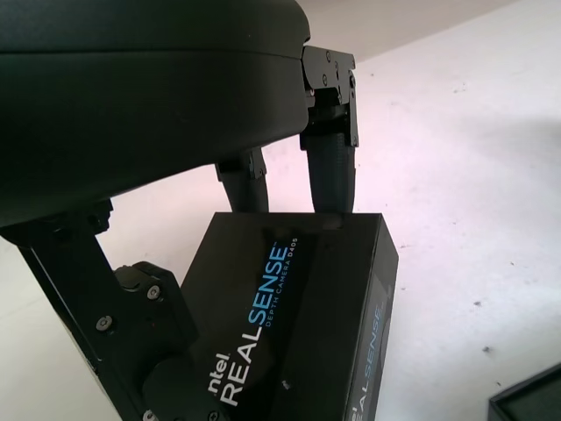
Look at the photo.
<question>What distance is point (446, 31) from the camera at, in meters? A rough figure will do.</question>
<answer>0.33</answer>
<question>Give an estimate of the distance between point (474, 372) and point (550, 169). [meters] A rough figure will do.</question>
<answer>0.13</answer>
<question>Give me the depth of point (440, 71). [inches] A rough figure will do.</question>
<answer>12</answer>
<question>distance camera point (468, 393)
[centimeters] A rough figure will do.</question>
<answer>15</answer>
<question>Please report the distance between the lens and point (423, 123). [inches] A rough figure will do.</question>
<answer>10</answer>
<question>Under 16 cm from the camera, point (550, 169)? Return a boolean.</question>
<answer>false</answer>
